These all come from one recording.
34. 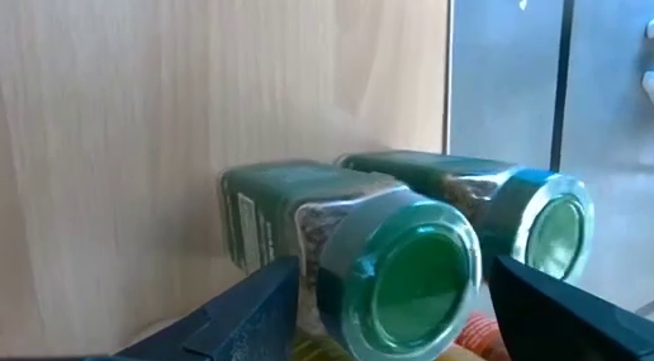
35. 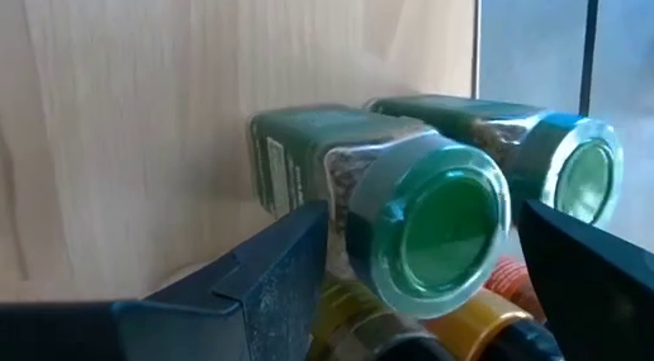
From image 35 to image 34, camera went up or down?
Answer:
up
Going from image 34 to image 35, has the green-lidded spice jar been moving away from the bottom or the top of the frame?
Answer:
the bottom
